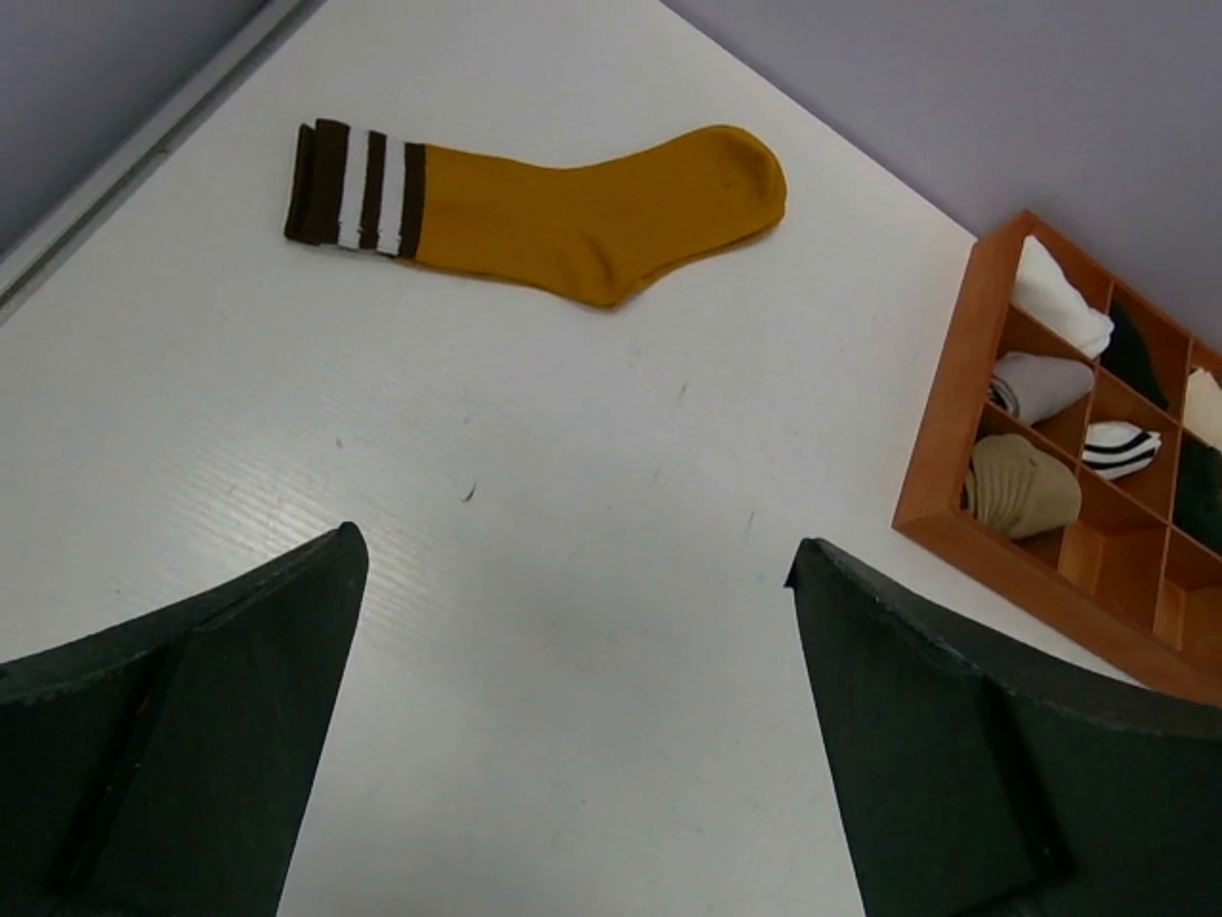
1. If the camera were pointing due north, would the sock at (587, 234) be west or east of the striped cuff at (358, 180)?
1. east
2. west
1
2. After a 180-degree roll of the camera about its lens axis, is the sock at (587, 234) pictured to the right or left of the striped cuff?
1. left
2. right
1
